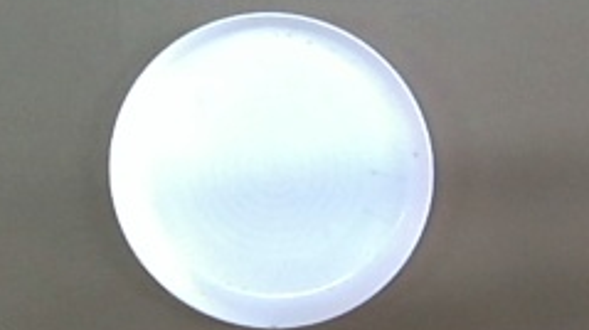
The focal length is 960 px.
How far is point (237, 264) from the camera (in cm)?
57.4
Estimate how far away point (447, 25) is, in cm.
55.4
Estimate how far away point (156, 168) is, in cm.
55.8
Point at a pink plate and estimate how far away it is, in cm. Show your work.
Location: (272, 171)
Endpoints: (109, 171), (434, 171)
Apparent span = 434 - 109 = 325 px
Physical span: about 18.6 cm
Depth = focal length * physical span / apparent span = 960 * 18.6 / 325 = 54.9 cm
